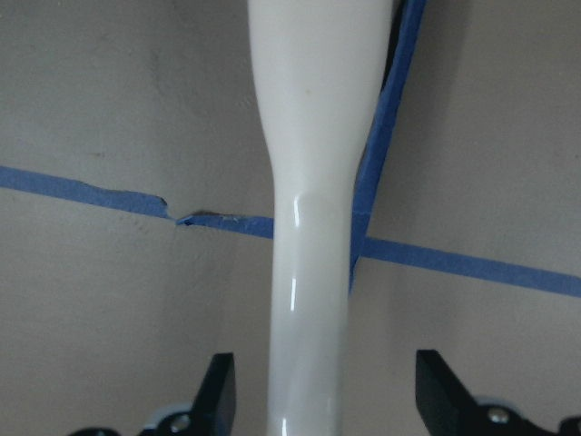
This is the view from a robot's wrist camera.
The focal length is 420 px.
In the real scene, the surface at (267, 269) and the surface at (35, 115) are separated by 12 centimeters, point to point.
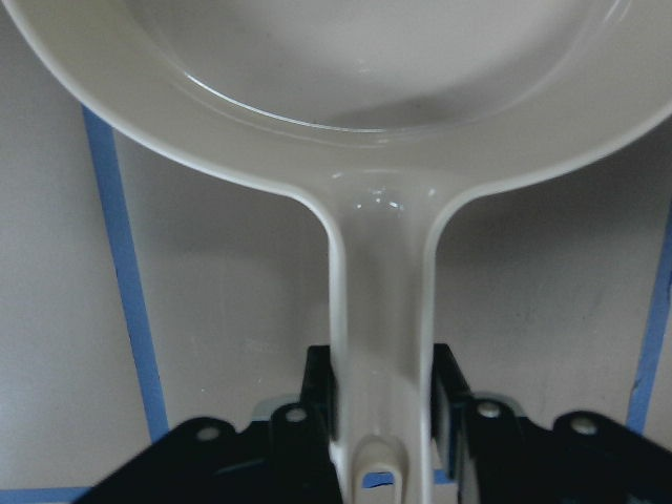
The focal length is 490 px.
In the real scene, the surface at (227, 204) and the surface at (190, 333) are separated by 6 centimeters, point to point.
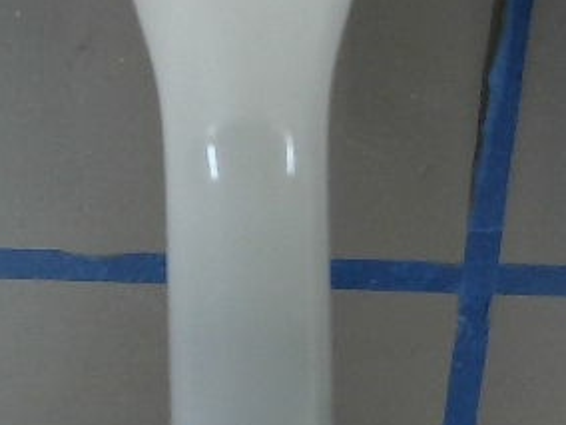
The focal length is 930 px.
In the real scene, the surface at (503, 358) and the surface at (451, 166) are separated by 6 centimeters, point to point.
